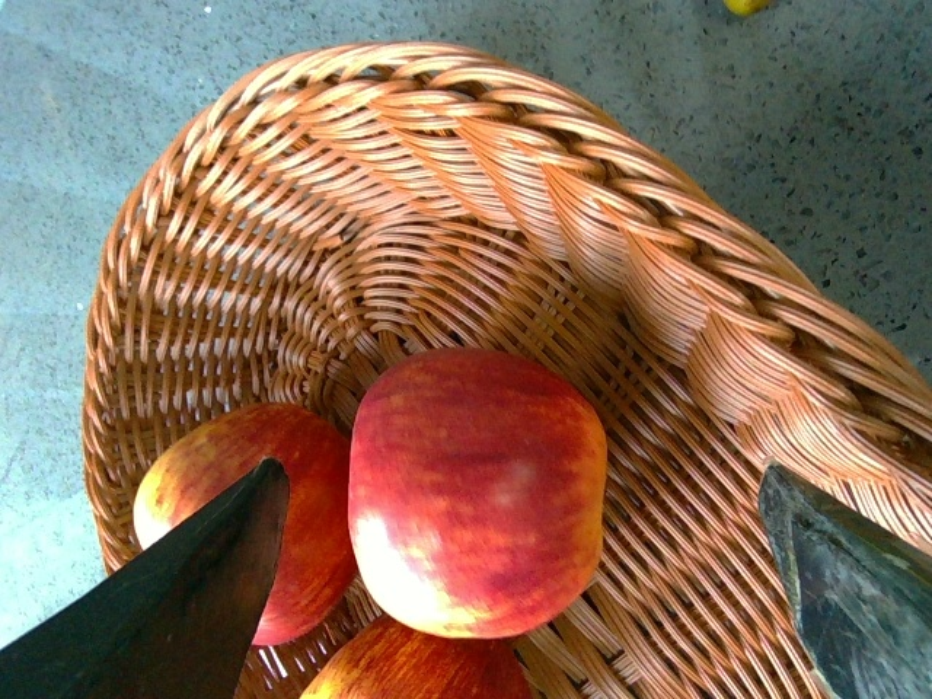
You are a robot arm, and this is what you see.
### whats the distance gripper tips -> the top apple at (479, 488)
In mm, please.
28

